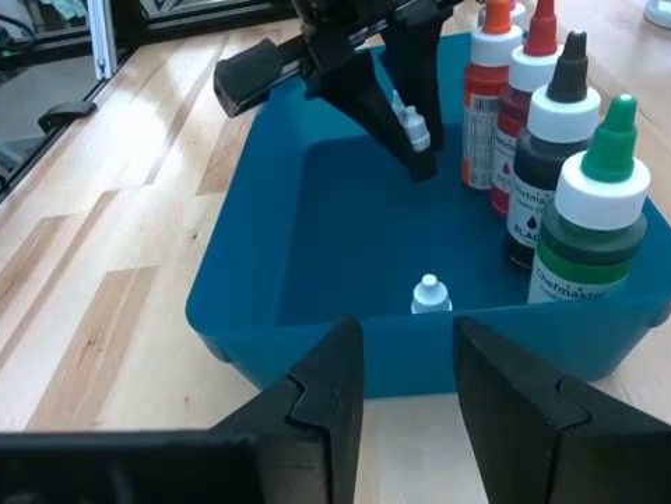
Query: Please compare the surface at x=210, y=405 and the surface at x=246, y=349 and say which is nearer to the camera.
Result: surface at x=246, y=349
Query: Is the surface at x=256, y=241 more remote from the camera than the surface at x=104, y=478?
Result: Yes
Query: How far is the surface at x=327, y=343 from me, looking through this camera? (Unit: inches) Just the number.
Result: 3.5
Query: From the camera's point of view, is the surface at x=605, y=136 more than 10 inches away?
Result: No
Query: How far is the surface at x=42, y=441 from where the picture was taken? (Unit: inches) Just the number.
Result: 1.4
